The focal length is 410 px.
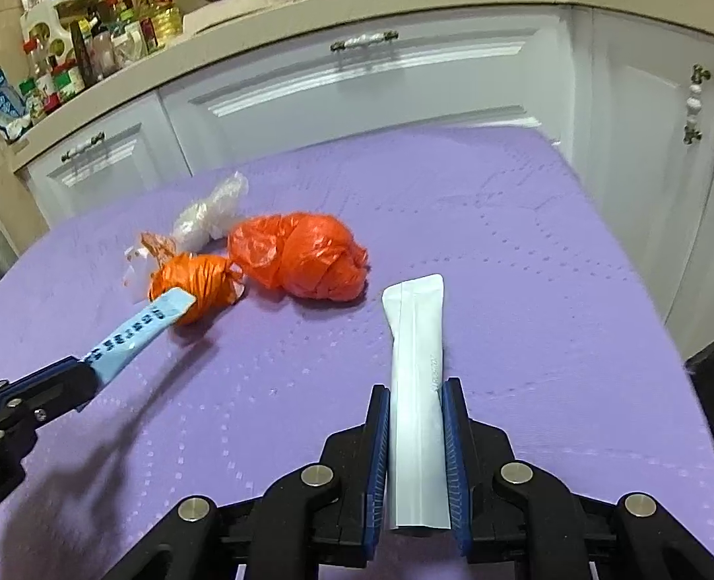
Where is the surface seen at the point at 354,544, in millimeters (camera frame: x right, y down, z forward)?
(-2, 44, 61)

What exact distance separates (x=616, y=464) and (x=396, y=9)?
2.358ft

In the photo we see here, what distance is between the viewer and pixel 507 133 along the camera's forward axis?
0.354 meters

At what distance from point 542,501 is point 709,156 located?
1.926 feet

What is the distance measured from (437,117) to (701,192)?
19.71 inches

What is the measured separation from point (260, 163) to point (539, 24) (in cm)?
60.7

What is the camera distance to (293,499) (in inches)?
2.71

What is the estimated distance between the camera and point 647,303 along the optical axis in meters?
0.171

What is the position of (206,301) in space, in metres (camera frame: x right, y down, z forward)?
(-0.092, 0.007, 0.233)

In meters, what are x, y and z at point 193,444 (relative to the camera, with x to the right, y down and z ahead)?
(-0.082, 0.074, 0.178)

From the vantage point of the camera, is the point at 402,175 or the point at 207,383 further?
the point at 402,175

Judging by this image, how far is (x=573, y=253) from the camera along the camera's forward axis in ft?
0.692

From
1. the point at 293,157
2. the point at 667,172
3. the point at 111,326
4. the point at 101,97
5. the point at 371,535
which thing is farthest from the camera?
the point at 101,97

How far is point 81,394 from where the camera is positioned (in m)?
0.153

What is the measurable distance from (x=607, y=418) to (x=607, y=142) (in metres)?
0.722

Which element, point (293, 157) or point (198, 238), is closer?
point (198, 238)

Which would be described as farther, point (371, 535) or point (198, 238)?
point (198, 238)

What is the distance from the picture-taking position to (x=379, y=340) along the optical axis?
0.652ft

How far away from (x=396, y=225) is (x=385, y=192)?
0.050 m

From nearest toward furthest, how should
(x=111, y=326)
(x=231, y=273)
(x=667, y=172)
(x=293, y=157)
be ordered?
1. (x=231, y=273)
2. (x=111, y=326)
3. (x=293, y=157)
4. (x=667, y=172)

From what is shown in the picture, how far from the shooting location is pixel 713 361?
0.679 feet

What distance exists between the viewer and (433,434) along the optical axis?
0.330 feet

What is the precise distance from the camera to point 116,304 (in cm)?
29.4
